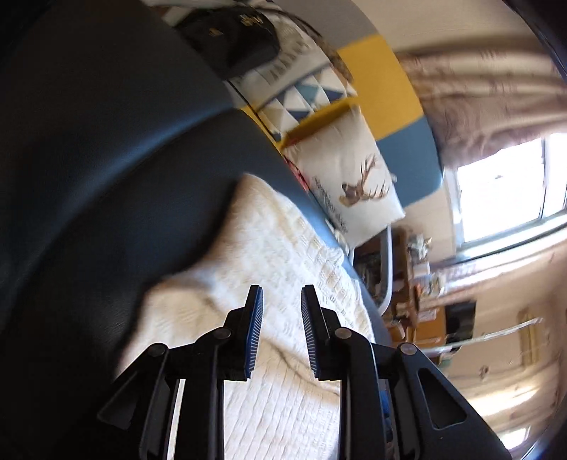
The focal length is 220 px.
Q1. Would the spot at (324, 107) be farther from the viewpoint than the spot at (280, 81)? Answer yes or no.
A1. Yes.

Q2. The spot at (431, 297) or the spot at (144, 107), farther from camera?
A2. spot at (431, 297)

Q3. How far back from the lens is the spot at (462, 246)? Measure in centimeters. Digits only.
A3. 127.9

Q4. Taking 31 centimeters as the threshold, is the spot at (390, 138) beyond it from the camera? Answer yes or no.
A4. Yes.

Q5. The spot at (280, 81) and the spot at (423, 194): distance? Measure in centimeters. Digits only.
A5. 79.3

Q6. Could you check if the spot at (423, 194) is closer to the camera than 60 centimeters? Answer yes or no.
A6. No.

